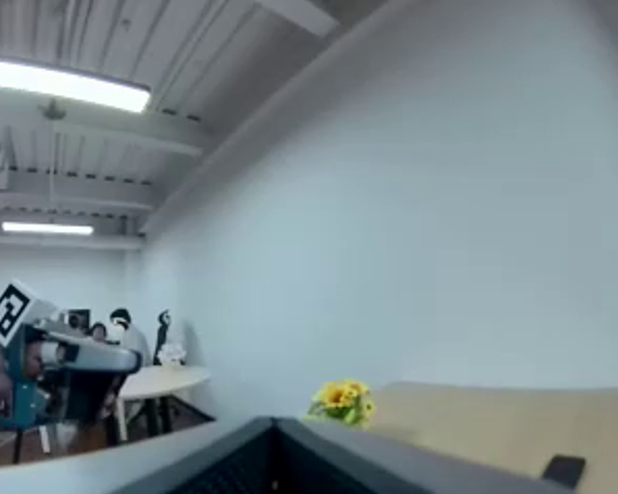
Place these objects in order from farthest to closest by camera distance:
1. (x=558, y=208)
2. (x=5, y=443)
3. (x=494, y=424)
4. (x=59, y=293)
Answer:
(x=59, y=293), (x=5, y=443), (x=558, y=208), (x=494, y=424)

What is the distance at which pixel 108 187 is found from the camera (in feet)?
12.333

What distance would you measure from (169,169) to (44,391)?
3929 millimetres

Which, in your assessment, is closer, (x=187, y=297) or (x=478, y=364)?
(x=478, y=364)

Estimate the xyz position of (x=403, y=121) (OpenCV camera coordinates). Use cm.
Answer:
(45.7, -60.1, 145.3)

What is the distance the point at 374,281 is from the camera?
5.078 feet

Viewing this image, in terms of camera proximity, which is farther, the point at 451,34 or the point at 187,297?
the point at 187,297

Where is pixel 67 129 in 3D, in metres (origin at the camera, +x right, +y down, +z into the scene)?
(-1.961, -1.019, 2.084)

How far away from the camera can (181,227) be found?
11.421 feet

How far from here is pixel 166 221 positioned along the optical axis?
3.902 meters

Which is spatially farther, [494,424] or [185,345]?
[185,345]

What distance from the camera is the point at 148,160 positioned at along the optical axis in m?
3.503

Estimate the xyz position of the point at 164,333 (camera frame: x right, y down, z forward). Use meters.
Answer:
(-1.626, 0.970, 3.224)

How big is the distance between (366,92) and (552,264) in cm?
121.5

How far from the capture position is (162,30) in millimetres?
1755

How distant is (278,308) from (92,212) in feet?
14.721

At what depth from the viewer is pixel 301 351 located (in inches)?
75.06

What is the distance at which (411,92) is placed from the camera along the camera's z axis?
1417 millimetres

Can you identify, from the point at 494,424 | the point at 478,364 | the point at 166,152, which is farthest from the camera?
the point at 166,152

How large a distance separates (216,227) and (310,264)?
1.291m

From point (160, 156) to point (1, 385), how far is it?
3.750 m

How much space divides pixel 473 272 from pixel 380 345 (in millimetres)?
574

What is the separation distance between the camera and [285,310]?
2047 mm
